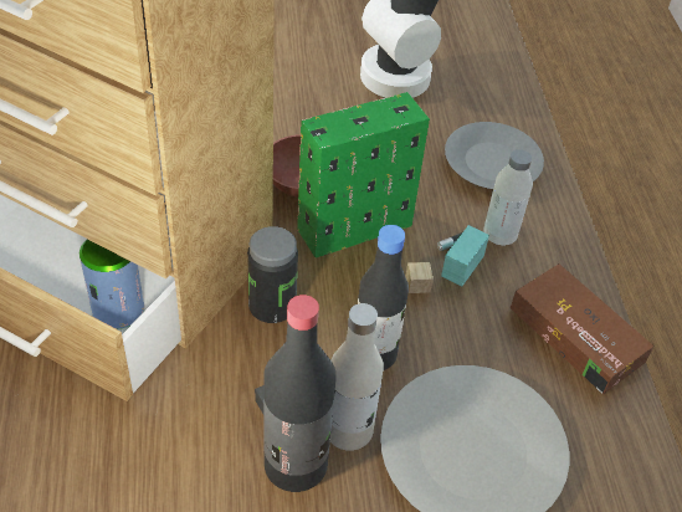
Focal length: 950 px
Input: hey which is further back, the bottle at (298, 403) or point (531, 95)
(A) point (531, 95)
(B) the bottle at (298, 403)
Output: A
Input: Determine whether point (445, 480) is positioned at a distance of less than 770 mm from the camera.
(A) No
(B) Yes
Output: A
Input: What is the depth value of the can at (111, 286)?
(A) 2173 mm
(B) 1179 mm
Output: B
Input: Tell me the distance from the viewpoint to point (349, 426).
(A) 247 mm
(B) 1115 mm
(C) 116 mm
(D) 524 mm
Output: B
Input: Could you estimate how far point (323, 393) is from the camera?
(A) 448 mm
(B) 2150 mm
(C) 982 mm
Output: C
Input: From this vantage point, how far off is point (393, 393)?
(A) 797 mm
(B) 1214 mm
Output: B
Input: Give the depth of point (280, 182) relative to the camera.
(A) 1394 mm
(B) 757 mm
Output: A
